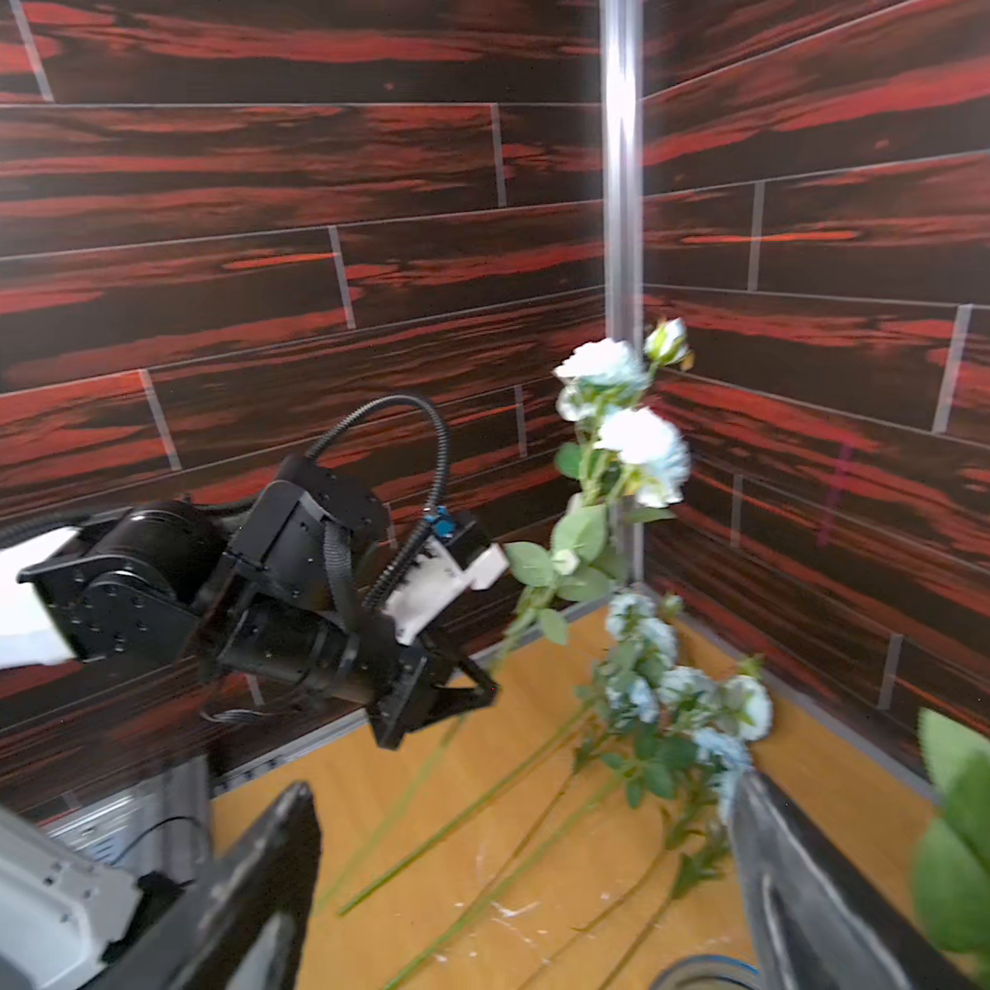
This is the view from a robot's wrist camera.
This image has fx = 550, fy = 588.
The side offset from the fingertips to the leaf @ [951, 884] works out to 192 millimetres right.
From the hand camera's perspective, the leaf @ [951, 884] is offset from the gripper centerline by 166 millimetres down.
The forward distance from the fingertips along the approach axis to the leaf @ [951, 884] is 85 millimetres.
